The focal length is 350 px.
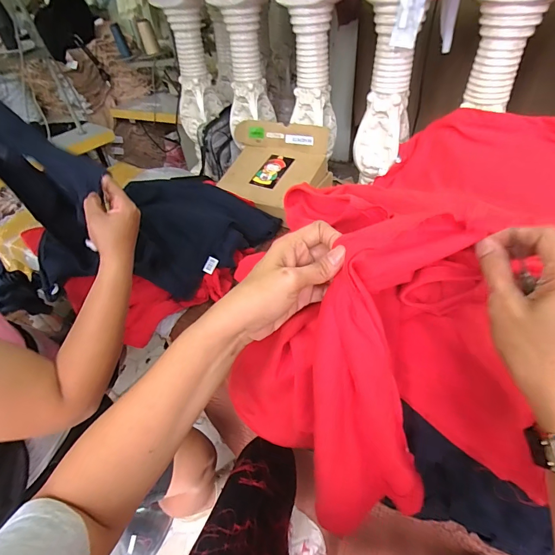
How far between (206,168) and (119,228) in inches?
28.79

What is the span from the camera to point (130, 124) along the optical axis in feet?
5.64

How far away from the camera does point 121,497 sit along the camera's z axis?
1.004ft

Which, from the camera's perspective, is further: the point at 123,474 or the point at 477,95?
the point at 477,95

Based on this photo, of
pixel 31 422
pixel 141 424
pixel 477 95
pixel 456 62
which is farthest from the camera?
pixel 456 62

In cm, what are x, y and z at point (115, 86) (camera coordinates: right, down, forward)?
(-75.5, -89.1, 164.5)

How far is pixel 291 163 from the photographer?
0.96 metres

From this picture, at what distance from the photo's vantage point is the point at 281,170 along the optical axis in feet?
3.15

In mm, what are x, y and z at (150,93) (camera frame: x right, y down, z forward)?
(-618, -893, 1716)

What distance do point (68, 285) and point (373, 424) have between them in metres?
0.70

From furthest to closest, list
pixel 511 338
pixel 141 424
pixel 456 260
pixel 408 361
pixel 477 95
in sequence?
pixel 477 95 > pixel 408 361 > pixel 456 260 > pixel 141 424 > pixel 511 338

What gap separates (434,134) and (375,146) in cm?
13.7

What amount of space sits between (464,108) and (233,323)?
0.76 metres

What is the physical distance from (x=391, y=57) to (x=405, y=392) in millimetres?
735

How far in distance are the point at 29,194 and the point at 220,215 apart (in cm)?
36.4

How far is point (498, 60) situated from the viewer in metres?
0.68

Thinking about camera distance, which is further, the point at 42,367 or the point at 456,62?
the point at 456,62

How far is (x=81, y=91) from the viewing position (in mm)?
1558

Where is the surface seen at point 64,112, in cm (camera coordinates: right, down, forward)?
(-93.6, -72.4, 155.2)

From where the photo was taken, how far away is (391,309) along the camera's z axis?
39.0 cm

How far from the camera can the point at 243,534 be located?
21.85 inches

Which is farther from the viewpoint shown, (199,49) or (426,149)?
(199,49)

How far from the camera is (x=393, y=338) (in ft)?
1.26
